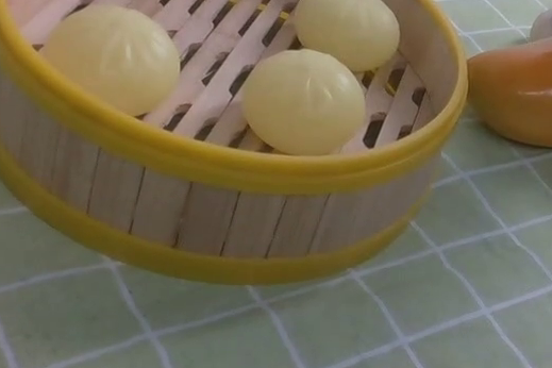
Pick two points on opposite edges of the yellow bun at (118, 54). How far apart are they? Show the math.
Physical size ≈ 5.3 cm
Endpoints: (63, 20), (172, 88)
Size in the image = sqrt((172 - 63)^2 + (88 - 20)^2) = 128 px
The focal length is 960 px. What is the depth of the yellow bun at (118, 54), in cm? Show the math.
Distance from the camera = focal length * physical size / size in the image = 960 * 5.3 / 128 = 39.8 cm
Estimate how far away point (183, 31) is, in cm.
48.5
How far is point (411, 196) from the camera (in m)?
0.436
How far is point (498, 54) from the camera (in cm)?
55.5
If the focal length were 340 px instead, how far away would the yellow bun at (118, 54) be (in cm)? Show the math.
Distance from the camera = focal length * physical size / size in the image = 340 * 5.3 / 128 = 14.1 cm
